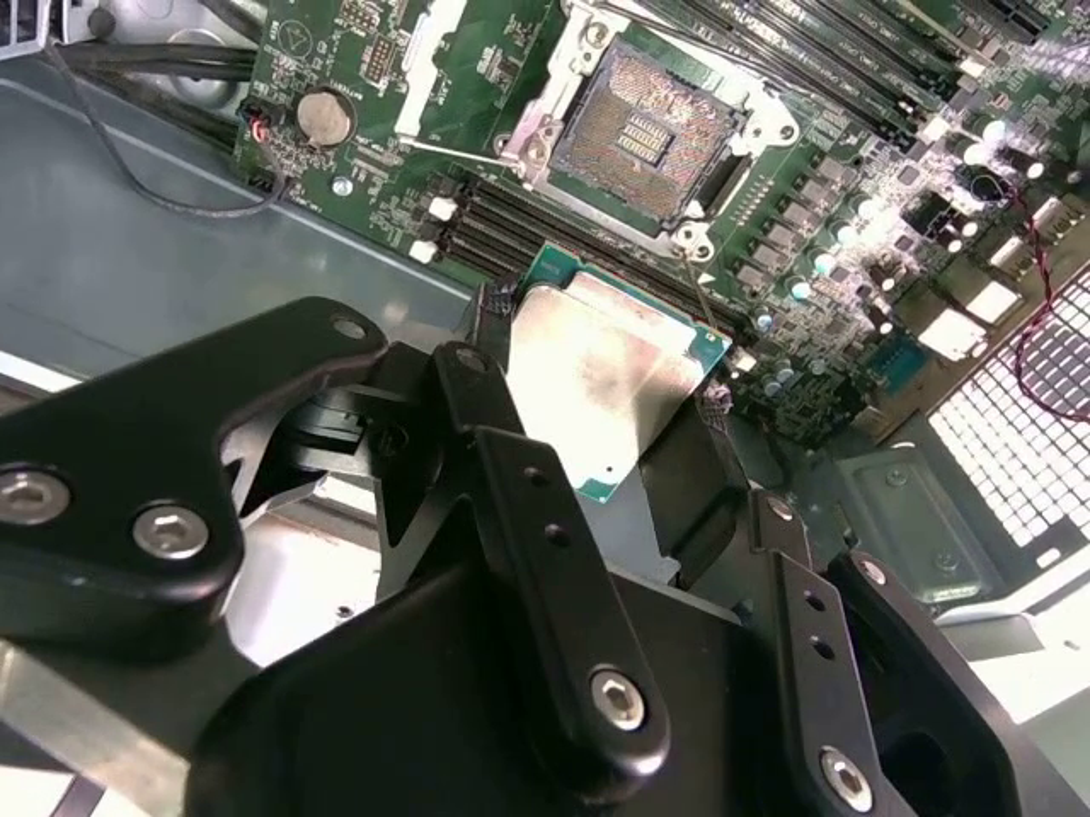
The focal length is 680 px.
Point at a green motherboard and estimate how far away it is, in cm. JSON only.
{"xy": [814, 162], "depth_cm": 26.4}
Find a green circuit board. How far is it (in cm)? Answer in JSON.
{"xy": [823, 358], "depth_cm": 31.8}
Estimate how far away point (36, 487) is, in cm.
6.0
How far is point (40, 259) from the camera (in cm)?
20.1
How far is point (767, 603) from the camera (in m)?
0.095
